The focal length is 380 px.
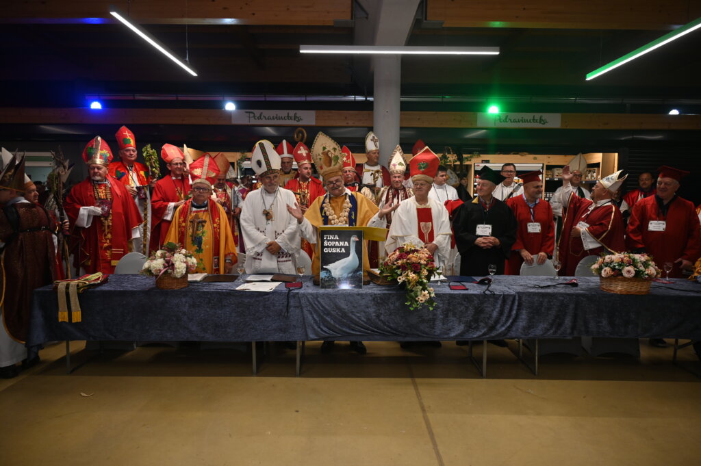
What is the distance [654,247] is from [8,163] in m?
6.78

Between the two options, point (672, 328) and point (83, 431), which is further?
point (672, 328)

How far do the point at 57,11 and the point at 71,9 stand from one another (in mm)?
242

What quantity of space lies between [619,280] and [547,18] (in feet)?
14.8

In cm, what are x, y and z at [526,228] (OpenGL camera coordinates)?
(211, 5, -454)

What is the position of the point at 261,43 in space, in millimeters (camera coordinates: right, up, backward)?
(-1901, 4034, -8023)

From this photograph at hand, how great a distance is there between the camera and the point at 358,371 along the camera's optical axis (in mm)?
3379

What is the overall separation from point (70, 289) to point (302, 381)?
6.54 ft

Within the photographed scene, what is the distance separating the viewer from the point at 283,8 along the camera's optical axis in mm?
5754

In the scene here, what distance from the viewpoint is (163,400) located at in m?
2.88

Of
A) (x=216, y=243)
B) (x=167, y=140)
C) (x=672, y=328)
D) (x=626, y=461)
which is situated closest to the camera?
(x=626, y=461)

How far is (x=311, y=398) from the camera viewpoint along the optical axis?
293 cm

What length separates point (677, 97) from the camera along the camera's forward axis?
9742mm

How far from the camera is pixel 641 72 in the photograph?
963cm

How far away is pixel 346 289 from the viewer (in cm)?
308

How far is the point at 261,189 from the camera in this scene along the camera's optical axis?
13.4 feet

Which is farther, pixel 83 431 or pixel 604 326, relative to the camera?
pixel 604 326

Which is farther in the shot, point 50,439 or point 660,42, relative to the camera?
point 660,42

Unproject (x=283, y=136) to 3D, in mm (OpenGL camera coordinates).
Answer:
(-1687, 2439, -9531)

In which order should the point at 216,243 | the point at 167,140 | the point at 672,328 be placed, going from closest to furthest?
1. the point at 672,328
2. the point at 216,243
3. the point at 167,140

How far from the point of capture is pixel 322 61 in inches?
365

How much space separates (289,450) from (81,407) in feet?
5.47

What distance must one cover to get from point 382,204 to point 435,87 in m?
5.87
